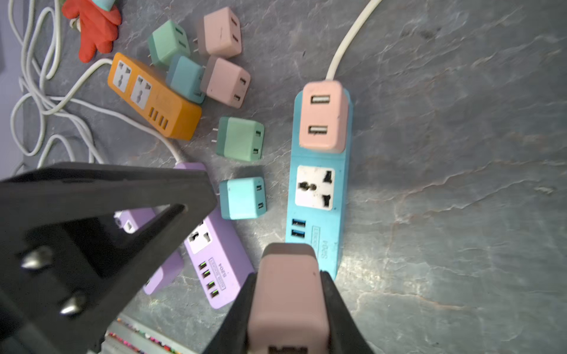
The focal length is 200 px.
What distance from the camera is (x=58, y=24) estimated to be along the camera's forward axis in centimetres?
39.4

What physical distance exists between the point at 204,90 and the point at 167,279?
0.236m

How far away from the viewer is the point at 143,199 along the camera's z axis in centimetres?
8.8

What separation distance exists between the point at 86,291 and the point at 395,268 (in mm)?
207

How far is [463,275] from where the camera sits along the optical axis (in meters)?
0.160

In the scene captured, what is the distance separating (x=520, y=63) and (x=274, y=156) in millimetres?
209

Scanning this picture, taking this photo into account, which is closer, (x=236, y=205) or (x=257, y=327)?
(x=257, y=327)

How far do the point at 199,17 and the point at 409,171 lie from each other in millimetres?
309

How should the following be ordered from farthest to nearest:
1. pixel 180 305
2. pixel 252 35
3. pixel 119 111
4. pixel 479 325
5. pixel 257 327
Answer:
pixel 119 111
pixel 180 305
pixel 252 35
pixel 479 325
pixel 257 327

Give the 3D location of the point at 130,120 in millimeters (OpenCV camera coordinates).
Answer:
(-249, -75, 318)

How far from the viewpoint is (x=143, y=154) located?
1.028 feet

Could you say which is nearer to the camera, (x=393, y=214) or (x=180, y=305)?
(x=393, y=214)

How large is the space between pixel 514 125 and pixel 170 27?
14.11 inches

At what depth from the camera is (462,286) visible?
16.0 cm

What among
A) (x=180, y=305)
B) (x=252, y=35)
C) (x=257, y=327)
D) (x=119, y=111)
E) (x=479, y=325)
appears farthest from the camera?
(x=119, y=111)

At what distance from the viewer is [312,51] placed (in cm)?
20.5

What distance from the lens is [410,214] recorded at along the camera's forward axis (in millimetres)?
174

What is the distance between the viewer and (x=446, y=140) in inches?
6.43

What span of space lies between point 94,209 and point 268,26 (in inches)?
9.04

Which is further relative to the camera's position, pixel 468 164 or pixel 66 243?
pixel 468 164

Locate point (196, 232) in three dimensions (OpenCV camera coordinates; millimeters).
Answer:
(-104, 66, 230)

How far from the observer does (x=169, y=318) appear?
11.55 inches

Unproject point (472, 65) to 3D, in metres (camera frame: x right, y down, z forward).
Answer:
(0.147, -0.077, 0.156)
